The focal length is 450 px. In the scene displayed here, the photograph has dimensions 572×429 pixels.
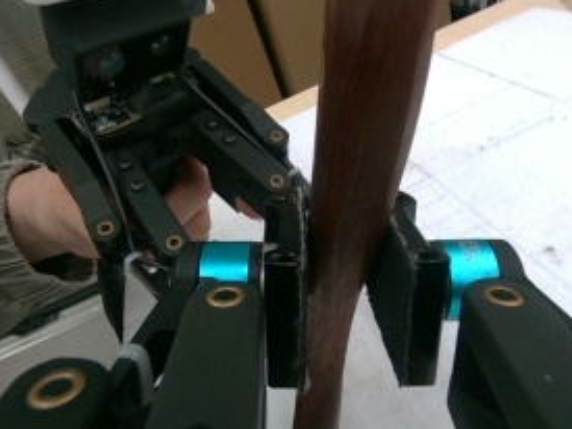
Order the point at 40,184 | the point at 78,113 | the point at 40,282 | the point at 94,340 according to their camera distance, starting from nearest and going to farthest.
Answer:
1. the point at 78,113
2. the point at 40,184
3. the point at 40,282
4. the point at 94,340

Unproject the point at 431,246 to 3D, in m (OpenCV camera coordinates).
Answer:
(0.026, 0.006, 0.082)

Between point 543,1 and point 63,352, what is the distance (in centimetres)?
142.2

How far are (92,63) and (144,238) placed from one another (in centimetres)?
6.6

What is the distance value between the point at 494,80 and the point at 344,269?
15.35 inches

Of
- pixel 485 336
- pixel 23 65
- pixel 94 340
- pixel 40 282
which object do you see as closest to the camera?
pixel 485 336

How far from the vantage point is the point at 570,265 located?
0.236 metres

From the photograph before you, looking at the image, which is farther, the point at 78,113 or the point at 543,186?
the point at 543,186

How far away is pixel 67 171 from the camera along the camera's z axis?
16.1 cm

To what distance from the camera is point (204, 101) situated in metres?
0.182

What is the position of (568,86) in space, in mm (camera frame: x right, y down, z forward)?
(232, -105, 365)

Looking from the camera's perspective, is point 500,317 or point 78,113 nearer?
point 500,317

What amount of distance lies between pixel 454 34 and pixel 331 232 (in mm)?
556

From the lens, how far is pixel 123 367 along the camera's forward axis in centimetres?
6.3

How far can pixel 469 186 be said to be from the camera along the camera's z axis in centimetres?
31.2

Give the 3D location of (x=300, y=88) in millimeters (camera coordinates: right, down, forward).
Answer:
(60, -519, 1854)

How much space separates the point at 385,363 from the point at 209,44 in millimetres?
1743

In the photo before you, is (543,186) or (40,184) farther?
(543,186)

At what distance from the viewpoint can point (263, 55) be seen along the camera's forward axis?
6.075 feet

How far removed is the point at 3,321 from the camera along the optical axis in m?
0.290

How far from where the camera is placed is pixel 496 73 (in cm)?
41.9

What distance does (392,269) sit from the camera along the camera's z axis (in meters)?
0.088

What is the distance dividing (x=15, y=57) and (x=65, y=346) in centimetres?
153.2
